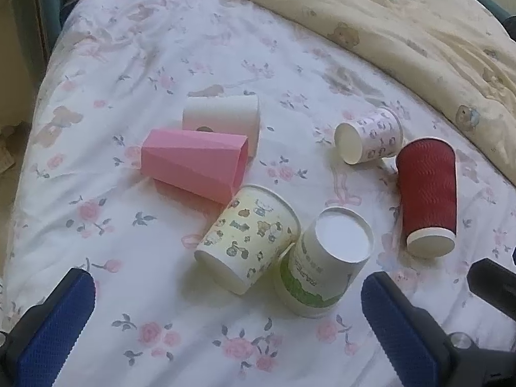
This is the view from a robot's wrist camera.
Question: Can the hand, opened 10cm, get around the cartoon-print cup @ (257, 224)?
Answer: yes

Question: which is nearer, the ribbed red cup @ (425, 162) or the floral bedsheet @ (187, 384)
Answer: The floral bedsheet is nearer.

